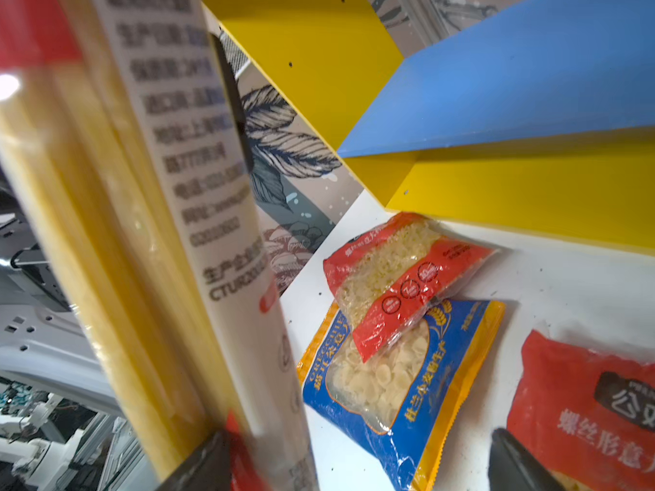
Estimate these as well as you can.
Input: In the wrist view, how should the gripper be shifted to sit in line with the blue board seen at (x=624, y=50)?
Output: Right: 0.179 metres; up: 0.108 metres
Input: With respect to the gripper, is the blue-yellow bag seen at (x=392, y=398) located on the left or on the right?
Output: Right
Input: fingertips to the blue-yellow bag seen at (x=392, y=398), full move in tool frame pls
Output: Right: 0.030 metres; down: 0.163 metres; forward: 0.161 metres
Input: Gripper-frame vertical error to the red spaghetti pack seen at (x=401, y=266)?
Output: Down: 0.093 metres
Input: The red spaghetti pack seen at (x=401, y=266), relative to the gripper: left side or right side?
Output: Right
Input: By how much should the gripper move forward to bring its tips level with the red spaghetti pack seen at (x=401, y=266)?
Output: 0.285 metres
